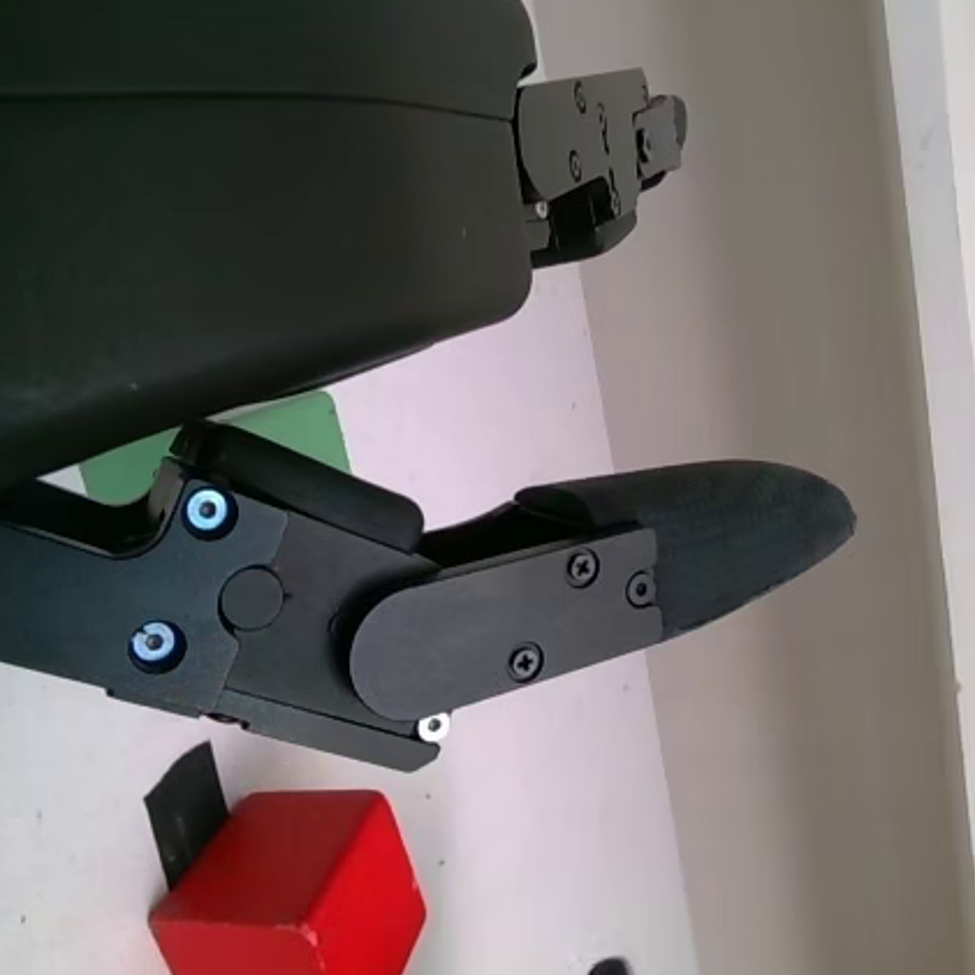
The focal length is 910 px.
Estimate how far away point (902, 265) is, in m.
0.599
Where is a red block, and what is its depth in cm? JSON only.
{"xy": [288, 932], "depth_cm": 20.8}
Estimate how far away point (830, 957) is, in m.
0.783
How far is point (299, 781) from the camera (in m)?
0.293
